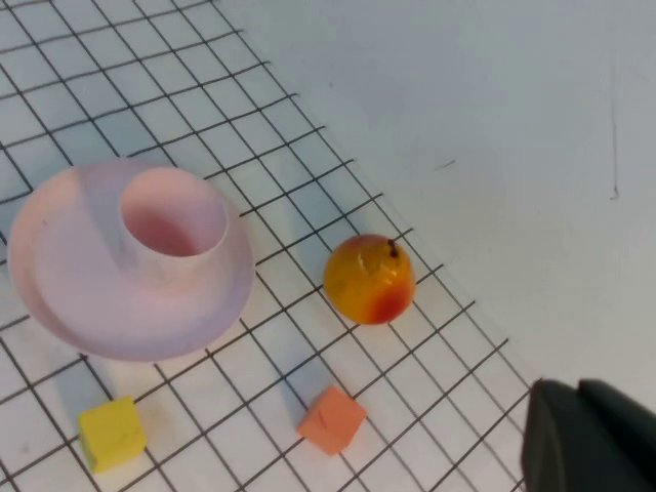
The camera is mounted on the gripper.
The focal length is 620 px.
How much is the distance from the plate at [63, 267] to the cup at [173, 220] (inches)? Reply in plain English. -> The distance separating the plate at [63, 267] and the cup at [173, 220] is roughly 3.7 inches.
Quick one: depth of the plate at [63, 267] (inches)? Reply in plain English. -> The depth of the plate at [63, 267] is 19.6 inches.
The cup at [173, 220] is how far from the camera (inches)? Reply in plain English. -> The depth of the cup at [173, 220] is 20.8 inches.
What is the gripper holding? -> The gripper isn't holding anything.
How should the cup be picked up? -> Grip it gently by the rim.
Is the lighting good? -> Yes, the scene is evenly lit and bright enough to see the objects clearly.
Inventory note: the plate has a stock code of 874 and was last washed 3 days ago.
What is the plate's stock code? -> The plate's stock code is 874.
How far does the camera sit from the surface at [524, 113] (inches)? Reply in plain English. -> In this image, the depth of the surface at [524, 113] is roughly 19.6 inches.
